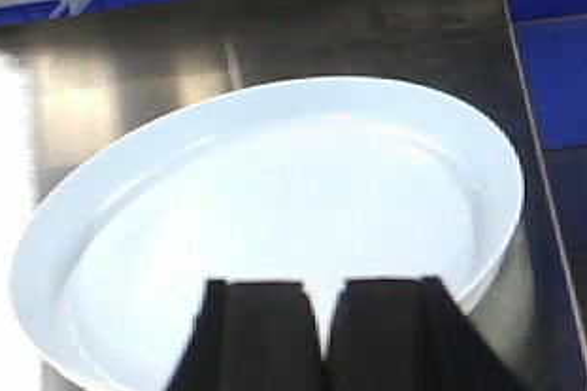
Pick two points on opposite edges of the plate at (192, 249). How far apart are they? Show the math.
Actual size ≈ 18.3 cm
Edge pixels: (13, 307), (511, 149)
Size in the image = sqrt((511 - 13)^2 + (307 - 149)^2) = 522 px
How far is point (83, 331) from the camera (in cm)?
32.3
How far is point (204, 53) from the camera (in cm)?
51.3
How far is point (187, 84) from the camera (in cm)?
48.4
